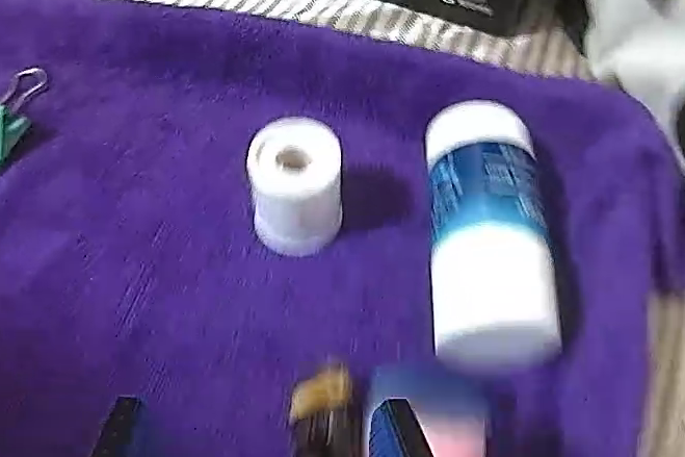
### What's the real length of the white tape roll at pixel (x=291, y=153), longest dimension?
Roughly 1.7 in.

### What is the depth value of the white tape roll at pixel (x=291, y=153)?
Roughly 7.8 in.

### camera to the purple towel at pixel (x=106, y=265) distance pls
Roughly 8.5 in.

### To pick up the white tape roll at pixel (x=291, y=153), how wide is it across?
Roughly 1.1 in.

